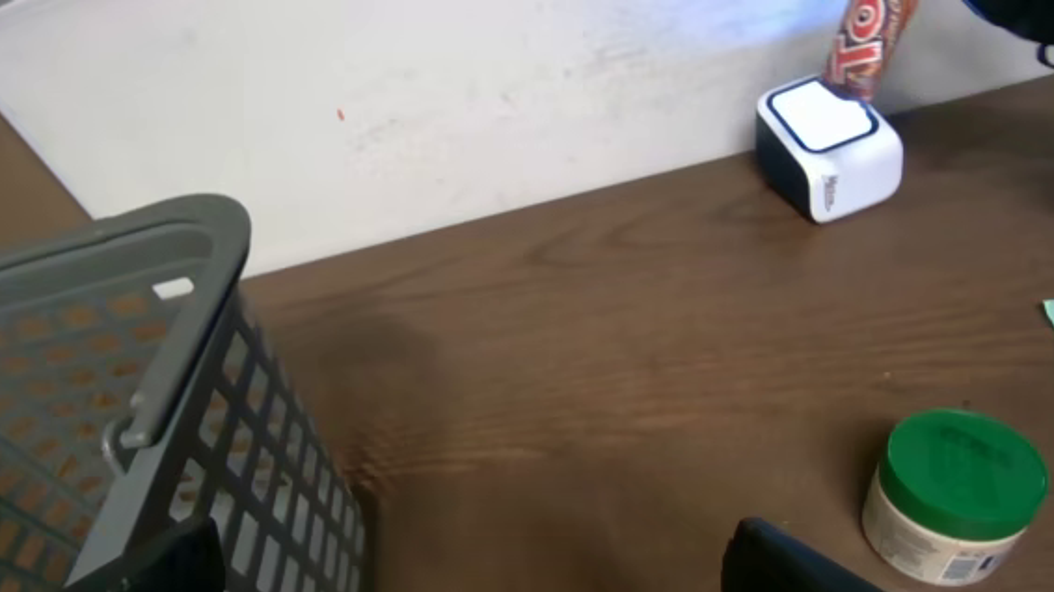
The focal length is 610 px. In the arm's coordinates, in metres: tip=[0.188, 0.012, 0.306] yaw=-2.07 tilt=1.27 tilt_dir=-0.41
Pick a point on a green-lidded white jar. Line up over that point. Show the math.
Green-lidded white jar: pixel (958, 490)
Spot straight below the gripper: below the image
Gap right in the image ≈ 0.189 m
Gap up in the image ≈ 0.117 m
Image right, in the arm's axes = (cos(yaw), sin(yaw)) = (cos(-2.07), sin(-2.07)) = (-0.479, -0.878)
Image up, in the arm's axes = (-sin(yaw), cos(yaw)) = (0.878, -0.479)
Move = gap right × image right + gap up × image up = 0.189 × (-0.479, -0.878) + 0.117 × (0.878, -0.479) = (0.012, -0.222) m
Target = tip + move = (0.188, 0.012) + (0.012, -0.222) = (0.200, -0.210) m
Length of the move = √(0.012² + (-0.222)²) = 0.222 m
Already lined up (within 0.02 m)? 0.222 ≥ 0.02, so no
